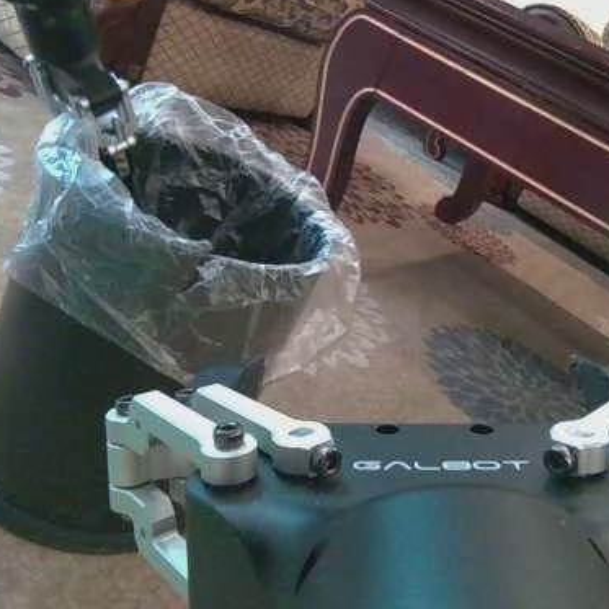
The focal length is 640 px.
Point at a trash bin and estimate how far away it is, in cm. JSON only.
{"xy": [216, 258], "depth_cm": 40.2}
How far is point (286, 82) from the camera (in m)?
1.698
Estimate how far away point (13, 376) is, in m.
0.442
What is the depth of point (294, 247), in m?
0.547
